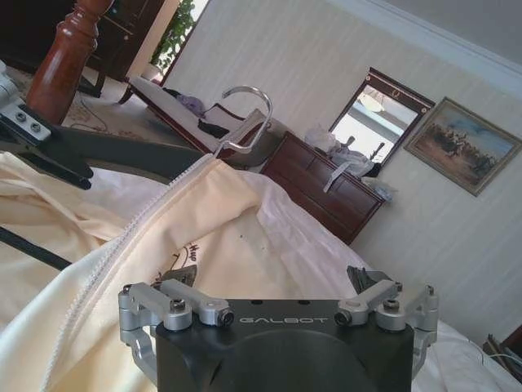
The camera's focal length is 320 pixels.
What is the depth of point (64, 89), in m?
0.817
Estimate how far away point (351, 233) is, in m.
3.013
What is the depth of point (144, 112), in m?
4.215
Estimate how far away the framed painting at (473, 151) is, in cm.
289.1
